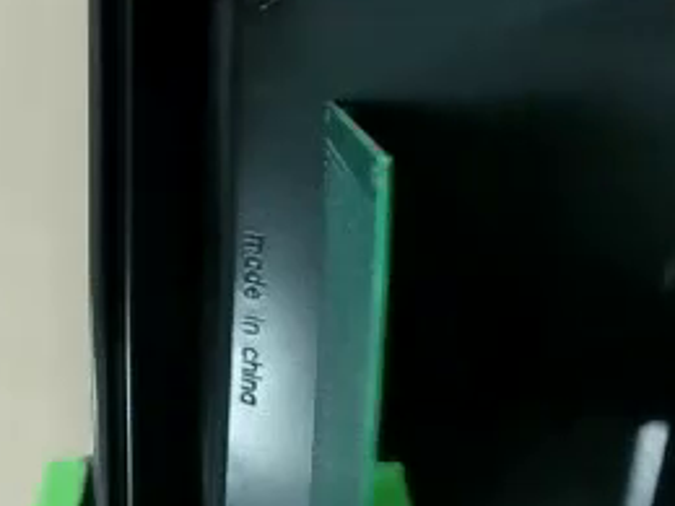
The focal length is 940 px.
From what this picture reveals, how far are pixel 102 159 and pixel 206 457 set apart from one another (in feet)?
0.282

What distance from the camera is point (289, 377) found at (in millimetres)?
220

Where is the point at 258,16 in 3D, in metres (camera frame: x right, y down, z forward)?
(-0.017, -0.053, 0.202)

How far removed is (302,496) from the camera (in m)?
0.225

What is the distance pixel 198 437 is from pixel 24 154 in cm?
9.9

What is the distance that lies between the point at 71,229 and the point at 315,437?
0.312 feet

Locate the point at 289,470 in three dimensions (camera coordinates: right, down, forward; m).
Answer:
(-0.011, 0.054, 0.226)

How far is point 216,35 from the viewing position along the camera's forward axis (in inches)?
8.12

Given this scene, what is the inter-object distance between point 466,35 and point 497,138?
0.069ft

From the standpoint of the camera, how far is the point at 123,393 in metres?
0.209

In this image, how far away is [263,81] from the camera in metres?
0.205

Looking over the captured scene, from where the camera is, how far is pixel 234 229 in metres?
0.218

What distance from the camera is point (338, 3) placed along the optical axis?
0.191 m

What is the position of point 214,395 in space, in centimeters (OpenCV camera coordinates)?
(-3.1, 3.6, 23.1)

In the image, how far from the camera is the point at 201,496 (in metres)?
0.238

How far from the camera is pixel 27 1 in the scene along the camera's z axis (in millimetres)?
246
